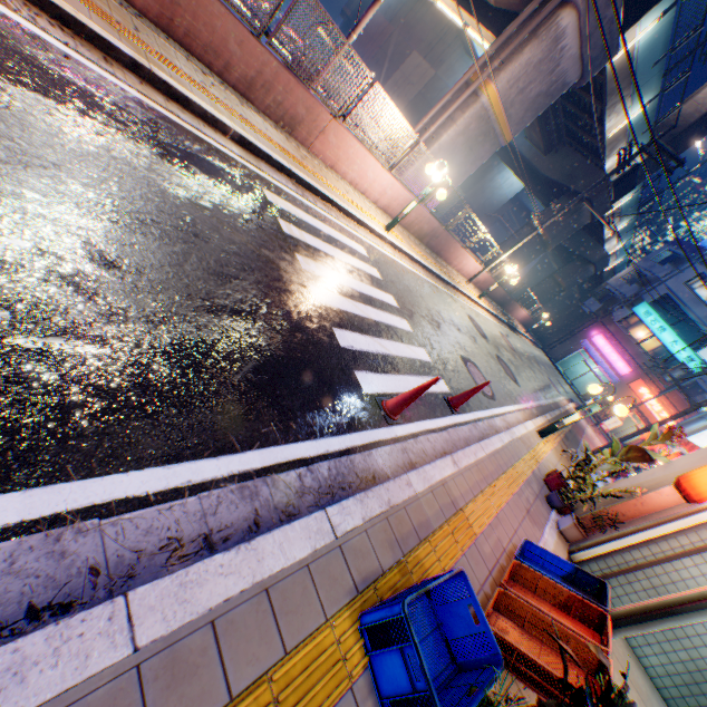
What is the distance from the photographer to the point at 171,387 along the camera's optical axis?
8.43ft

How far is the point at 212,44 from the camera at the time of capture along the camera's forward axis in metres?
6.60

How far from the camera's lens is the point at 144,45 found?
535cm

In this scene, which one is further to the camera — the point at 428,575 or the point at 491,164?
the point at 491,164

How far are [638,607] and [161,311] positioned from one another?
5.58 m

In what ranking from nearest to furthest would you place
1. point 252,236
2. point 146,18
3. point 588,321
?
point 252,236, point 146,18, point 588,321

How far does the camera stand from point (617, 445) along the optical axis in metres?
7.30

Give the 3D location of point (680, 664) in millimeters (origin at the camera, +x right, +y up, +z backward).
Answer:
(4915, -4664, -5375)

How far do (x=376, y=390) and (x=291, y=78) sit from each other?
7187mm

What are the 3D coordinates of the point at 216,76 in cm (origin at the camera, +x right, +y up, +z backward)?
(-270, 548, -705)

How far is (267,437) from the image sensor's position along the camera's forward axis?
116 inches

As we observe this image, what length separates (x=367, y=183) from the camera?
11048mm

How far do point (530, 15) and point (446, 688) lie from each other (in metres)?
16.9

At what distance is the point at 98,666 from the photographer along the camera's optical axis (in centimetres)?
138

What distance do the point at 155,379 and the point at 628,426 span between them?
46463mm

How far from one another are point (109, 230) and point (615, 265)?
48.5m

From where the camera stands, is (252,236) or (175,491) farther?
(252,236)

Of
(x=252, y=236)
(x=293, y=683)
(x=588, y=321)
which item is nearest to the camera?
(x=293, y=683)

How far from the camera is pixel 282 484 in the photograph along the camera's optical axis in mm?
2783

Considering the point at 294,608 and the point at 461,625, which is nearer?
the point at 294,608

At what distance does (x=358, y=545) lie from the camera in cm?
272

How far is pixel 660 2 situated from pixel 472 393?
17282mm

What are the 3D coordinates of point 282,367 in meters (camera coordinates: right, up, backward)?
(-0.73, -0.14, -3.66)
